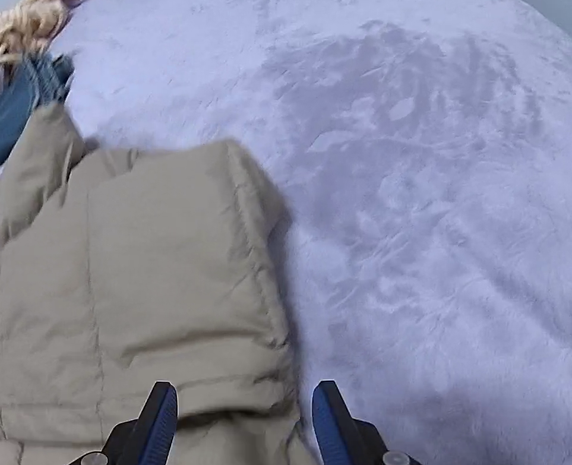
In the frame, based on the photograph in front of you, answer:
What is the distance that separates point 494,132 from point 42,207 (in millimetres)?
368

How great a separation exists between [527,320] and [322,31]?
35.4 centimetres

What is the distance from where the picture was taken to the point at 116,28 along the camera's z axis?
0.601m

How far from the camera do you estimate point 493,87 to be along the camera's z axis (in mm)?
263

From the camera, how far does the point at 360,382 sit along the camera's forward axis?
17.7 cm

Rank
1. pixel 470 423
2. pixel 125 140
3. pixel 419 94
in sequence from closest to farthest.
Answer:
pixel 470 423
pixel 419 94
pixel 125 140

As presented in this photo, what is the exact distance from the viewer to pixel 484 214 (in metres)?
0.211

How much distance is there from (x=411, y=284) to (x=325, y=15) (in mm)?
362

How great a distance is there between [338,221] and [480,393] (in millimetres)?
134

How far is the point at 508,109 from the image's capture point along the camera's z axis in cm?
24.7

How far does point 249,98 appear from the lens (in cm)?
32.4

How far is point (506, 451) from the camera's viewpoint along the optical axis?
133 mm

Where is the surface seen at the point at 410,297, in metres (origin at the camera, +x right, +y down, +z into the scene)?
(0.070, 0.034, 0.196)

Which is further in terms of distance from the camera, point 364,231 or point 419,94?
point 419,94

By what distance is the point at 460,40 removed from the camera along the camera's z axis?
1.001 feet

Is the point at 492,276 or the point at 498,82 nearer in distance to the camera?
the point at 492,276

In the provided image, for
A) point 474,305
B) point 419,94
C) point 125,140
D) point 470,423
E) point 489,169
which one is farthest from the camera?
point 125,140

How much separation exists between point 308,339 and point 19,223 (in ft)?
0.900

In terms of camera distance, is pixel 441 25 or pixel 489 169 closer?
pixel 489 169

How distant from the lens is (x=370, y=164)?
0.840 feet

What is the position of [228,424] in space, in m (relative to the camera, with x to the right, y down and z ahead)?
(-0.026, 0.091, 0.156)

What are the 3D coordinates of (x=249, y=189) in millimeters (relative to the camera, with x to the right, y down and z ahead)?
(-22, -27, 226)

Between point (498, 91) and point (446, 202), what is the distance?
5.23 inches
